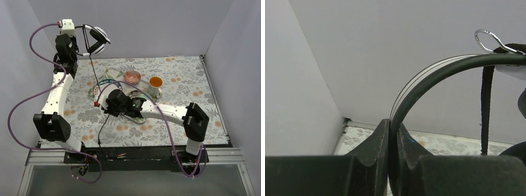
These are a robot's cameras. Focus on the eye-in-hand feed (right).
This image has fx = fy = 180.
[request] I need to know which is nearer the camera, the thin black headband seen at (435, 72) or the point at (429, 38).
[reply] The thin black headband seen at (435, 72).
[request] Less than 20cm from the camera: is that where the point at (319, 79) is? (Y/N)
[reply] N.
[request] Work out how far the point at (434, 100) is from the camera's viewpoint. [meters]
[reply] That's 0.558m.
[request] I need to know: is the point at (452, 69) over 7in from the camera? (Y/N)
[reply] N.
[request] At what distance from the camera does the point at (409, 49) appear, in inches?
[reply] It's roughly 17.7in from the lens.
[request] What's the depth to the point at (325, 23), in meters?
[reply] About 0.435m.
